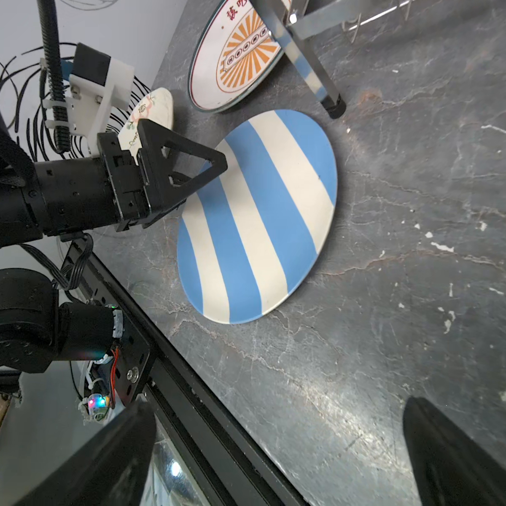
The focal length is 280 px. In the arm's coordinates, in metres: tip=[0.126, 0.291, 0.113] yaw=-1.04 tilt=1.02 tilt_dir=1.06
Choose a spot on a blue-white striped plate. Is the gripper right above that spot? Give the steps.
Blue-white striped plate: pixel (257, 220)
Where the gripper would land: (384, 389)
Error right in the image ≈ -0.099 m
Error up in the image ≈ 0.134 m
Image right, in the arm's axes = (cos(yaw), sin(yaw)) = (cos(-1.04), sin(-1.04)) = (0.506, -0.862)
Image up, in the arm's axes = (-sin(yaw), cos(yaw)) = (0.862, 0.506)
Move = error right * image right + error up * image up = -0.099 * (0.506, -0.862) + 0.134 * (0.862, 0.506) = (0.065, 0.153) m
Goal = tip + move = (0.126, 0.291) + (0.065, 0.153) = (0.191, 0.444) m
Length of the move = sqrt(0.065^2 + 0.153^2) = 0.166 m
Lined up (within 0.02 m)? 0.166 >= 0.02, so no
